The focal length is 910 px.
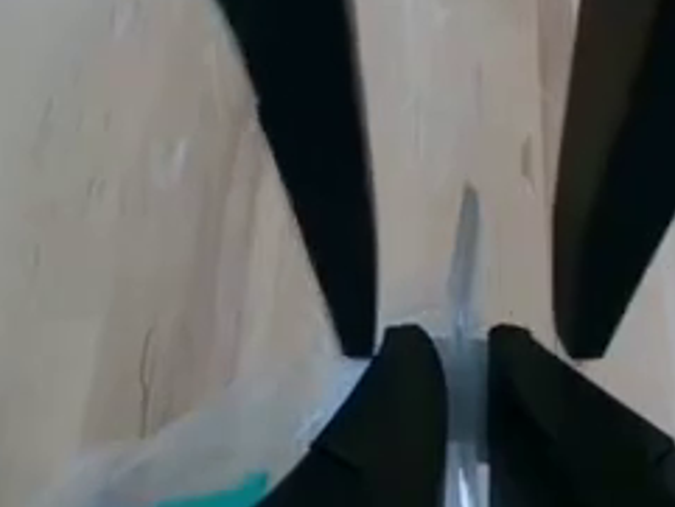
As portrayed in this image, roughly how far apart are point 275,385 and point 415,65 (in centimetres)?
12.4

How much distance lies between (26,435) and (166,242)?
0.06m

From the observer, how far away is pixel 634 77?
0.09 metres

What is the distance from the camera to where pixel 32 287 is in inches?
9.15

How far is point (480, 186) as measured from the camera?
292 mm

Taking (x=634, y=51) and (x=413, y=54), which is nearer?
(x=634, y=51)

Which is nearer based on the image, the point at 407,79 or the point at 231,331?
the point at 231,331

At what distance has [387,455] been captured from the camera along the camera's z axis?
0.07 metres

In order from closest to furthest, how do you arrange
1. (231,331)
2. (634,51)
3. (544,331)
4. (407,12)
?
(634,51)
(231,331)
(544,331)
(407,12)

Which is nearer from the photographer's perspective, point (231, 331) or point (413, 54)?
point (231, 331)

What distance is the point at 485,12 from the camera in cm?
32.5

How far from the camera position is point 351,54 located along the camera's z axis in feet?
0.29

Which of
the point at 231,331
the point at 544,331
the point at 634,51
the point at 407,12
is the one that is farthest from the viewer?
the point at 407,12

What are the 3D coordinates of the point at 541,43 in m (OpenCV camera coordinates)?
(0.075, -0.077, 0.328)

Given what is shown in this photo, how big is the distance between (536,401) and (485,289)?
0.20 m

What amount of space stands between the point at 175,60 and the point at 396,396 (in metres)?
0.21

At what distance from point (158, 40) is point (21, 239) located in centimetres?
7.7

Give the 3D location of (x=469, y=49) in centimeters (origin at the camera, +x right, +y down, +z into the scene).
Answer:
(4.7, -7.2, 31.6)

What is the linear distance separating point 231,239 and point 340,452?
0.18 m

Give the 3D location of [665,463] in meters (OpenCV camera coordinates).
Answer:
(0.026, 0.016, 0.071)

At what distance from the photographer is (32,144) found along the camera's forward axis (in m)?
0.25

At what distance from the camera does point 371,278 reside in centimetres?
10.0

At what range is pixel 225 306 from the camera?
246 mm
